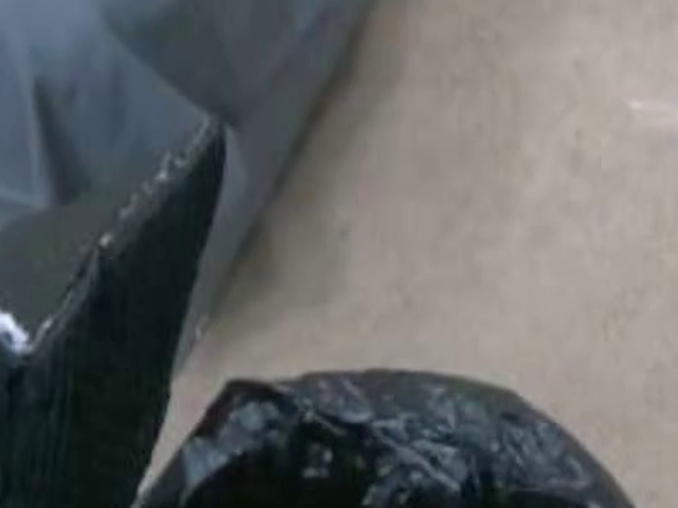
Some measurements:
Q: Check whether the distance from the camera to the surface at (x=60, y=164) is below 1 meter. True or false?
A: True
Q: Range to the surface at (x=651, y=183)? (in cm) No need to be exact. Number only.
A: 71
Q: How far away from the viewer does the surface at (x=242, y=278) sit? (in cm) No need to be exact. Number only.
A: 84
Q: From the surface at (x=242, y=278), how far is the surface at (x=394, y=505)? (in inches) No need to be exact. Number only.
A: 21
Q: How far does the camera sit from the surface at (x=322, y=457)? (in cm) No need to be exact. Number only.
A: 32
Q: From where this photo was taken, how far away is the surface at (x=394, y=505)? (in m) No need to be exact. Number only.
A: 0.31
